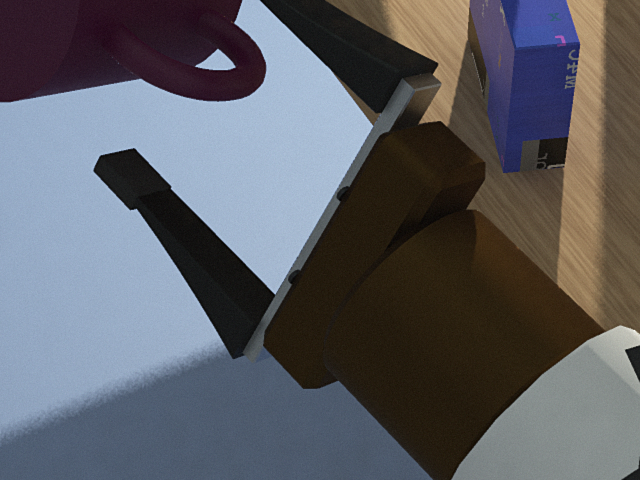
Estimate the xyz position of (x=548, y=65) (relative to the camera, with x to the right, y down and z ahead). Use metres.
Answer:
(0.096, -0.074, 0.799)

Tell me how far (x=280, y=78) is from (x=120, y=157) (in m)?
1.256

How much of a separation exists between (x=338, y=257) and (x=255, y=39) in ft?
4.508

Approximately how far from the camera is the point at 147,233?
174.0 centimetres

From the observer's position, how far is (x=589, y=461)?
497 mm

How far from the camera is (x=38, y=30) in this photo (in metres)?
0.585

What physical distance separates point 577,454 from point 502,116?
35.2 centimetres

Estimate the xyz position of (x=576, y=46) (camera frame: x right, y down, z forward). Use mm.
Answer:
(107, -81, 792)

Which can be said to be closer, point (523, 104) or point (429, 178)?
point (429, 178)

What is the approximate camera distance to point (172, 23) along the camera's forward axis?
0.611m

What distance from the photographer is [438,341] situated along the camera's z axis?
1.714 feet

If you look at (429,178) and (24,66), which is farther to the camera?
(24,66)

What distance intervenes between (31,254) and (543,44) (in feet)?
3.290

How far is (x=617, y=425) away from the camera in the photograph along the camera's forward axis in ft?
1.641

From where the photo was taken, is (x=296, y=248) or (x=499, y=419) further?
(x=296, y=248)

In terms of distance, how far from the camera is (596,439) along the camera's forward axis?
0.498 meters

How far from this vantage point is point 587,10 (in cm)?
91.8
